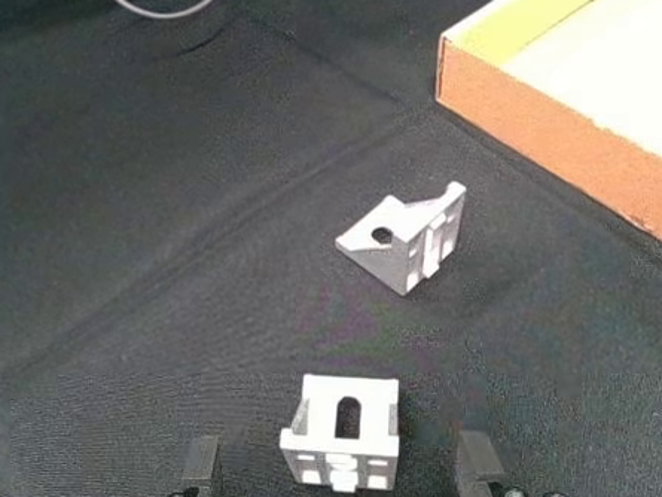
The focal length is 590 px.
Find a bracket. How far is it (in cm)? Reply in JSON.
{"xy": [400, 243], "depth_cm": 21.4}
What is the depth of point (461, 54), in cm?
27.7
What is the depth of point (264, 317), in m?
0.246
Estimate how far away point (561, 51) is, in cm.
32.4
